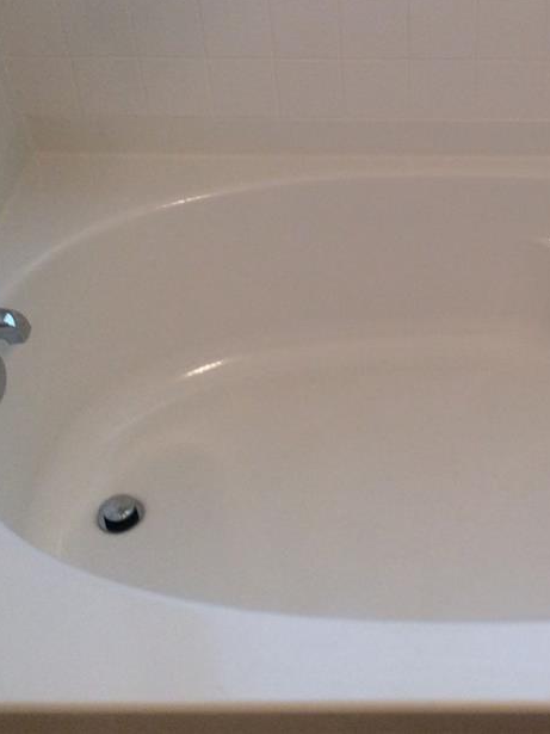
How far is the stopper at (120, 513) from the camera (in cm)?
181.3
